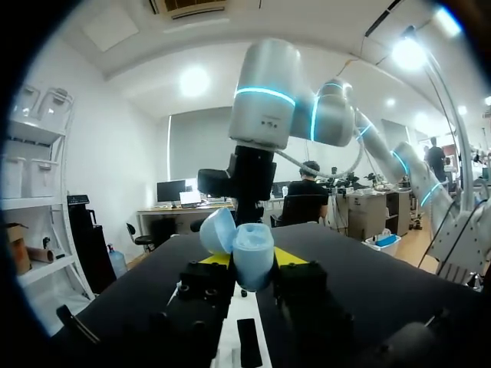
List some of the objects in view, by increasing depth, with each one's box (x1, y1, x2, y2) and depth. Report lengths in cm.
1. gray cabinet: [348, 192, 410, 240], 132.7 cm
2. black office chair: [270, 195, 327, 228], 146.2 cm
3. black office chair: [126, 223, 155, 252], 150.9 cm
4. white desk: [137, 203, 233, 235], 203.4 cm
5. black computer monitor: [157, 180, 186, 202], 231.8 cm
6. black computer monitor: [272, 182, 291, 198], 232.0 cm

